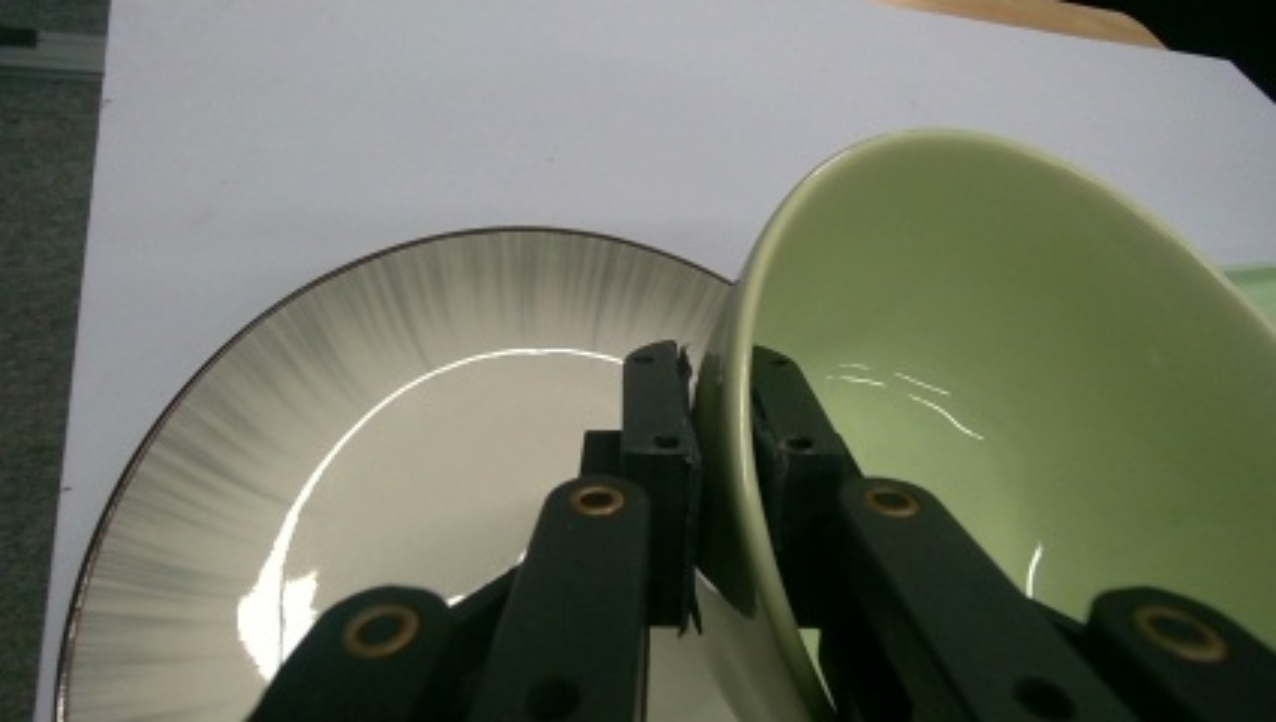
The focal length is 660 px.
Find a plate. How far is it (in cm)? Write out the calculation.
Pixel: (356, 455)
Edges: (74, 612), (695, 268)
Size in pixels = √((695 − 74)² + (612 − 268)²) = 710 px
Physical size ≈ 15.4 cm
Depth = focal length × physical size / size in pixels = 660 × 15.4 / 710 = 14.3 cm
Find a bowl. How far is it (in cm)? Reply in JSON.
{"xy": [1033, 353], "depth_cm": 13.6}
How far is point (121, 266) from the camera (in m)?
0.169
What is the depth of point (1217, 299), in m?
0.107
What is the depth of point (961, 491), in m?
0.152
